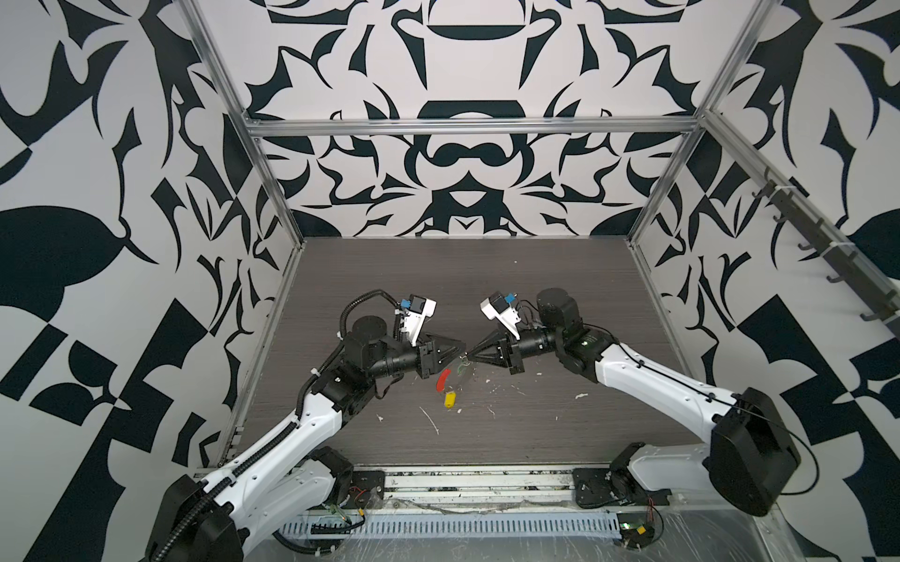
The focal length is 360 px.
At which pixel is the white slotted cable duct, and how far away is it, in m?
(371, 526), 0.712 m
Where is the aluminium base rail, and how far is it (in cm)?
(402, 484), 76.6 cm
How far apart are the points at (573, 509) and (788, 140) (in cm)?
86.5
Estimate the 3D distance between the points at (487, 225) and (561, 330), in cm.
68.2
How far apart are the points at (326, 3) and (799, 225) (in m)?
1.038
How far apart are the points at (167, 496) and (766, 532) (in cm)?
102.5
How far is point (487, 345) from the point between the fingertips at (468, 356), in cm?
4.9
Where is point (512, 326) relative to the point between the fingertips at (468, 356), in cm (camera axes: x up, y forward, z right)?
6.3, -2.3, 8.4
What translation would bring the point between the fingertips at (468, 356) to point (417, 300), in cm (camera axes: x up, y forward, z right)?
11.4, -4.9, -9.5
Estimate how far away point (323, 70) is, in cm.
85.3
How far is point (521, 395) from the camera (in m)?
0.890
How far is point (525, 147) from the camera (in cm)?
102.0
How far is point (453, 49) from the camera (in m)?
0.826
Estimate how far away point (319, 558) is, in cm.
67.6
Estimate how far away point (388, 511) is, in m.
0.727
